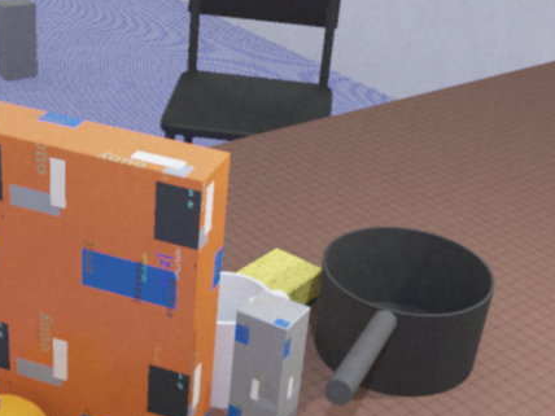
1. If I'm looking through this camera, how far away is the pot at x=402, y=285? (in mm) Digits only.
1119
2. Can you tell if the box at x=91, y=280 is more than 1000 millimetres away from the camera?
no
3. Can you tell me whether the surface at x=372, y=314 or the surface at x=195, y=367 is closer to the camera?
surface at x=195, y=367
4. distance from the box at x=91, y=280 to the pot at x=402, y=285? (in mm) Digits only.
437
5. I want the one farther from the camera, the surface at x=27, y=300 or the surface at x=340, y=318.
surface at x=340, y=318
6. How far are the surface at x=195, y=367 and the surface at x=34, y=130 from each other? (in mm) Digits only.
218
